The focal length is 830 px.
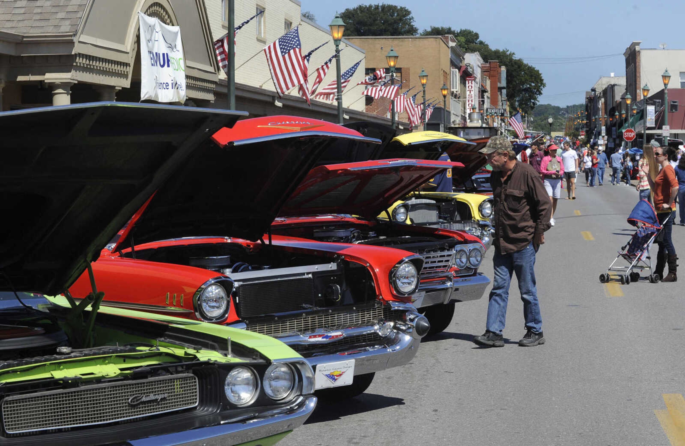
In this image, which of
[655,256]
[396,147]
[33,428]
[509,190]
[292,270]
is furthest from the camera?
[655,256]

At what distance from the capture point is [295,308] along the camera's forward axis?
5926mm

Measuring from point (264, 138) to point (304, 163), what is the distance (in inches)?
24.5

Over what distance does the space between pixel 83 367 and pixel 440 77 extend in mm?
61157

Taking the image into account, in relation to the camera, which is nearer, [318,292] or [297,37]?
[318,292]

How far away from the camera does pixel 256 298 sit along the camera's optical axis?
5691 millimetres

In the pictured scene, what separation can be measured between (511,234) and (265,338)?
4.10 m

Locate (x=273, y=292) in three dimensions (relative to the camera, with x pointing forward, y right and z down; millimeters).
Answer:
(5793, -479, 483)

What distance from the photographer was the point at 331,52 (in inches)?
1542

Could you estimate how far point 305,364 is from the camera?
4180 mm

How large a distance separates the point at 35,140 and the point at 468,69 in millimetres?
77855

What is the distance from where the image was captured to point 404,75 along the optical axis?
2477 inches

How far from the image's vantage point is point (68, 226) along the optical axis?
425 cm

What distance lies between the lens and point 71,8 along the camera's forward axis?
1617cm

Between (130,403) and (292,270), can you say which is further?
(292,270)

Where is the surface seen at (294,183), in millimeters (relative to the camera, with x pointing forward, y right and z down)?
(6555, -376, -311)

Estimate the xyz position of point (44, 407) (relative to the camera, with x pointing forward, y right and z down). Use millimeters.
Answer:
(3352, -1202, 742)

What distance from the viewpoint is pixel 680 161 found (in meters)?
18.4

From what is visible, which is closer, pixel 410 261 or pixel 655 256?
pixel 410 261

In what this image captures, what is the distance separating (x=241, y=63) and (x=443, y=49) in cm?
4063

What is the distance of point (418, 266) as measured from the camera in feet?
21.5

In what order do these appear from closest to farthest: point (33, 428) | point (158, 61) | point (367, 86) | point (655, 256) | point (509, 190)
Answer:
point (33, 428)
point (509, 190)
point (655, 256)
point (158, 61)
point (367, 86)

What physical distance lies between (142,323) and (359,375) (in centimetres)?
213
